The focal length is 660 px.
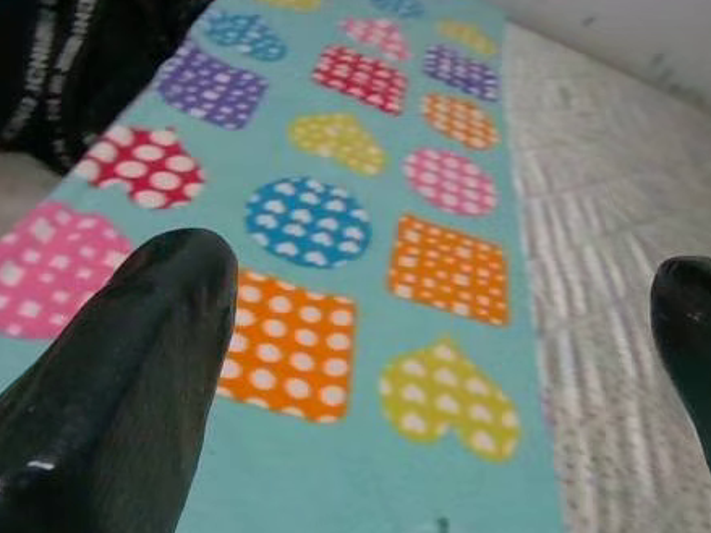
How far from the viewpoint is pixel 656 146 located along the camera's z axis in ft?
3.818

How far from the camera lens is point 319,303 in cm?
60.0

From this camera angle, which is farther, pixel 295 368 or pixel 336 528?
pixel 295 368

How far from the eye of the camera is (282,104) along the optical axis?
2.677 feet

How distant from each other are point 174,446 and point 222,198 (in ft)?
1.957

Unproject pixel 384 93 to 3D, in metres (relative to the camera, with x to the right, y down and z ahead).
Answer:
(0.043, -0.246, 0.924)

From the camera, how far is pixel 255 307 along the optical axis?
1.876 ft

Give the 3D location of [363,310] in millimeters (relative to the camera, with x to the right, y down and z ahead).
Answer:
(9, 39, 612)

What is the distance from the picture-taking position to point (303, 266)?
629mm

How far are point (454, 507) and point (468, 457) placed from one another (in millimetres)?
48

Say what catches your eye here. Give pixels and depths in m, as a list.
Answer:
- blanket (352, 154): 0.792 m

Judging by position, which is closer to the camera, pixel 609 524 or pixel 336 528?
pixel 336 528

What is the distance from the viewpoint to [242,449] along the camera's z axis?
1.546 ft

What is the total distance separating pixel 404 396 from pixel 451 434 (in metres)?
0.049

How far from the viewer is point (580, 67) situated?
1329mm

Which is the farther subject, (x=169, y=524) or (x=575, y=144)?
(x=575, y=144)

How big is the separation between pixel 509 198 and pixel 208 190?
39.2cm

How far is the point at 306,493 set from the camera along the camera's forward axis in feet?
1.520
